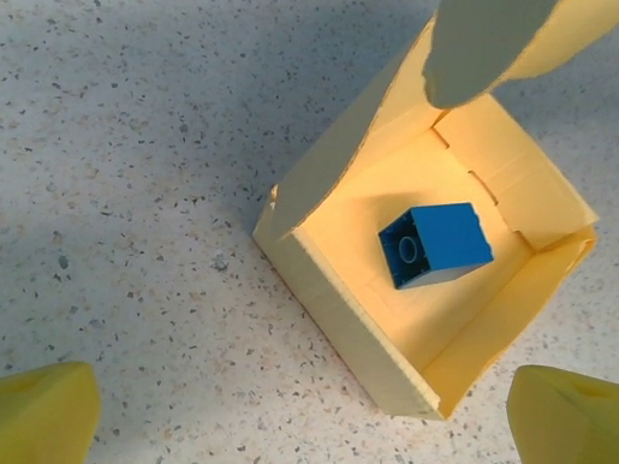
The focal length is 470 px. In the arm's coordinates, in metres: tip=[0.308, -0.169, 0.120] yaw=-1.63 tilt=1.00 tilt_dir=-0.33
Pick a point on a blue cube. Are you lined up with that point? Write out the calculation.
Blue cube: at (433, 244)
Spot straight below the gripper: (199, 420)
Error right in the picture ~ 0.096 m
Error up in the picture ~ 0.077 m
Picture right, in the arm's axes = (cos(yaw), sin(yaw)) = (cos(-1.63), sin(-1.63)) = (-0.059, -0.998)
Picture up, in the arm's axes = (-sin(yaw), cos(yaw)) = (0.998, -0.059)
Move = error right * picture right + error up * picture up = 0.096 * (-0.059, -0.998) + 0.077 * (0.998, -0.059) = (0.071, -0.100) m
Target = tip + move = (0.308, -0.169) + (0.071, -0.100) = (0.379, -0.269) m
Length of the move = sqrt(0.071**2 + (-0.100)**2) = 0.123 m
Lined up (within 0.02 m)? 0.123 >= 0.02, so no
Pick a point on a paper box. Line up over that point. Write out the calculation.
Paper box: at (398, 152)
Spot straight below the gripper: (199, 420)
Error right in the picture ~ 0.101 m
Error up in the picture ~ 0.148 m
Picture right, in the arm's axes = (cos(yaw), sin(yaw)) = (cos(-1.63), sin(-1.63)) = (-0.059, -0.998)
Picture up, in the arm's axes = (-sin(yaw), cos(yaw)) = (0.998, -0.059)
Move = error right * picture right + error up * picture up = 0.101 * (-0.059, -0.998) + 0.148 * (0.998, -0.059) = (0.142, -0.110) m
Target = tip + move = (0.308, -0.169) + (0.142, -0.110) = (0.450, -0.279) m
Length of the move = sqrt(0.142**2 + (-0.110)**2) = 0.180 m
Lined up to begin with (within 0.02 m)? 0.180 >= 0.02, so no
